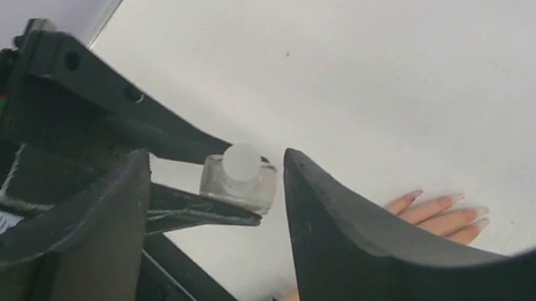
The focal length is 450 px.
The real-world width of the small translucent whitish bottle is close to 3.6cm.
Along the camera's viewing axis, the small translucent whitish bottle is 19.7cm out.
